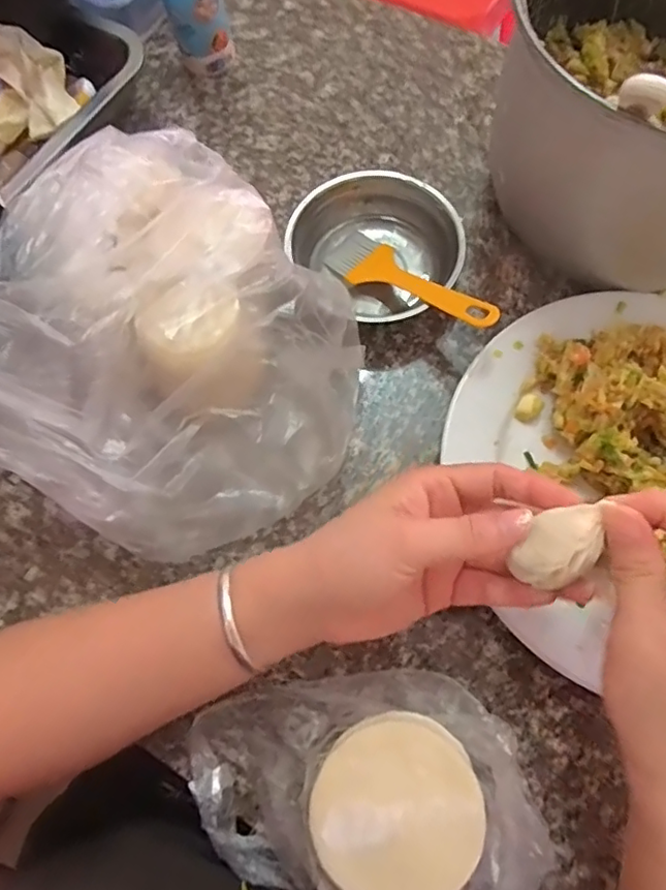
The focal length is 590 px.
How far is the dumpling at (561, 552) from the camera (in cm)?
25.6
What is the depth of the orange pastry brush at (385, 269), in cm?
39.6
